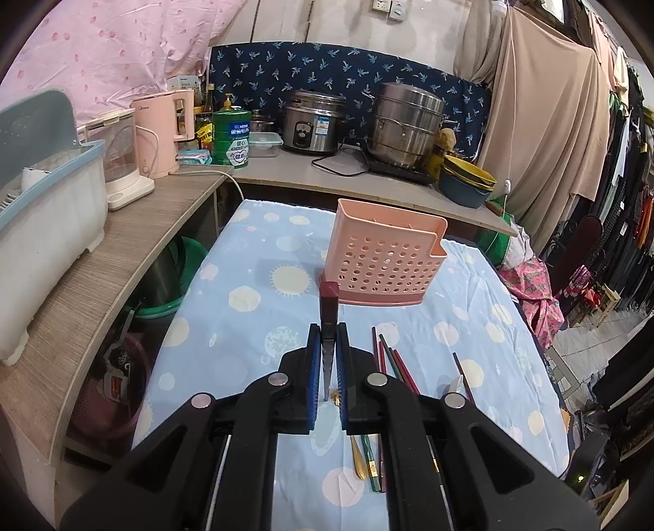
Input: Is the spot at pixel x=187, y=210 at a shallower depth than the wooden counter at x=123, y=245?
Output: nope
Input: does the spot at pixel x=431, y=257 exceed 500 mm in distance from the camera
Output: nope
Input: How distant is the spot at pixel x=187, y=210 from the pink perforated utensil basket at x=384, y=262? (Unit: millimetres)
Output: approx. 396 mm
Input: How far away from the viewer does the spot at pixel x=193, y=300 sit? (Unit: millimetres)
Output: approx. 339 mm
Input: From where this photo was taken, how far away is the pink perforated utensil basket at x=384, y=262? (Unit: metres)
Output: approx. 0.353 m
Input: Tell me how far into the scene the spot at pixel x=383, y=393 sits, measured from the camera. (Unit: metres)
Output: approx. 0.067 m
